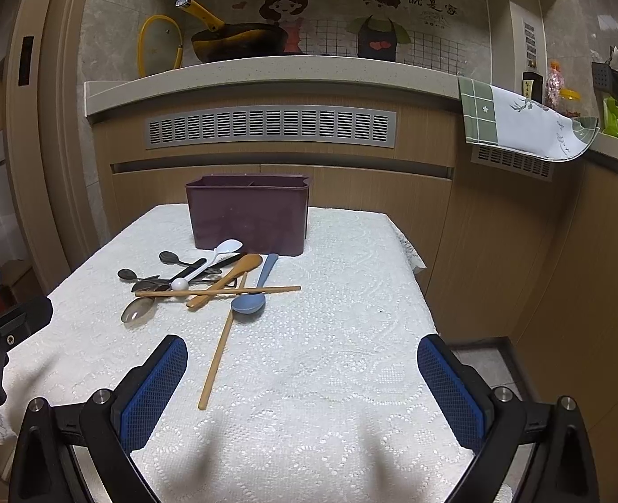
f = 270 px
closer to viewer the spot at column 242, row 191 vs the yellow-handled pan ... spot at column 242, row 191
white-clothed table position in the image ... column 348, row 354
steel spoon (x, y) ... column 137, row 308
